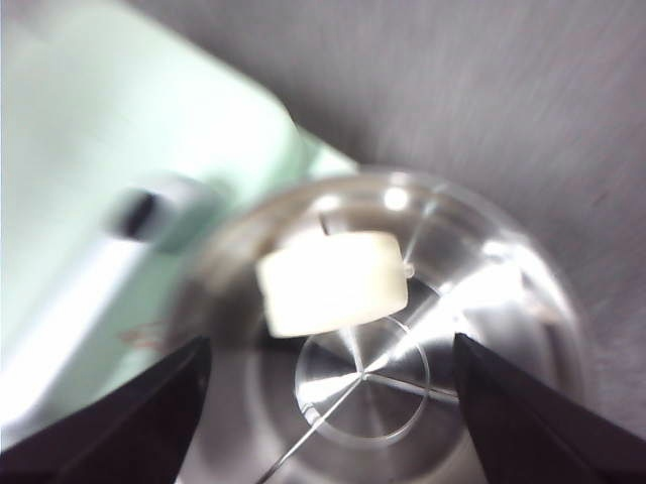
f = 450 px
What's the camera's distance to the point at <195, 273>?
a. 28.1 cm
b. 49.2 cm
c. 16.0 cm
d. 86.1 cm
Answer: c. 16.0 cm
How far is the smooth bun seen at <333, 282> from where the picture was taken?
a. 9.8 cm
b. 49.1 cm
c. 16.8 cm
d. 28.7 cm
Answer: c. 16.8 cm
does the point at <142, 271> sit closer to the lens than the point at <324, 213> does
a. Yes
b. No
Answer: b. No
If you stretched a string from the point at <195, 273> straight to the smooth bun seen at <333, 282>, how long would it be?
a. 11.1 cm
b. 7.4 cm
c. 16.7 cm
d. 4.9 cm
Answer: d. 4.9 cm
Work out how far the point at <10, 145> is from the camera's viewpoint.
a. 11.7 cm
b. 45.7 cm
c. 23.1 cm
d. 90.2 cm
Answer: c. 23.1 cm
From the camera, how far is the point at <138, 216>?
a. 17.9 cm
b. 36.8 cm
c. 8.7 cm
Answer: a. 17.9 cm
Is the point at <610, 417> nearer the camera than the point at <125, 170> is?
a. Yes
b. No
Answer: b. No
